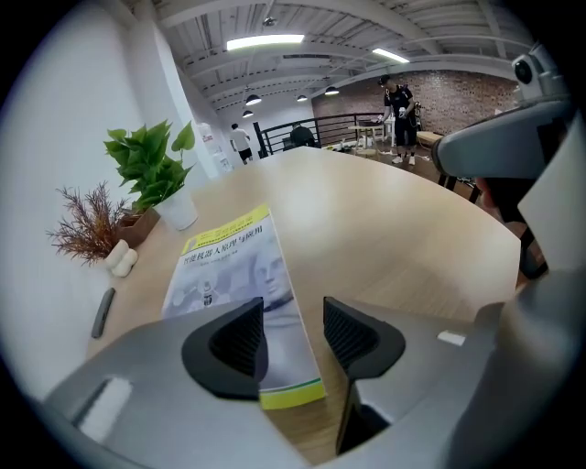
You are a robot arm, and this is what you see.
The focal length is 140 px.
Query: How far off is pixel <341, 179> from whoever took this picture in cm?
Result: around 30.4 cm
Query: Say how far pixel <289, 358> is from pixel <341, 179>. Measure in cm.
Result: around 33.4 cm
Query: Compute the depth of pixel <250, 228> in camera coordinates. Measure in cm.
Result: around 22.2 cm
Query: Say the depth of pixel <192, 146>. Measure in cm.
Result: around 29.8 cm
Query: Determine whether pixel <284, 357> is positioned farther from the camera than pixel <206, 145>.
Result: no
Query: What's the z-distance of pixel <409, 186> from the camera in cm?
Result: around 23.3 cm
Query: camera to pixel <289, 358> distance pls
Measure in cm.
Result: around 8.3 cm
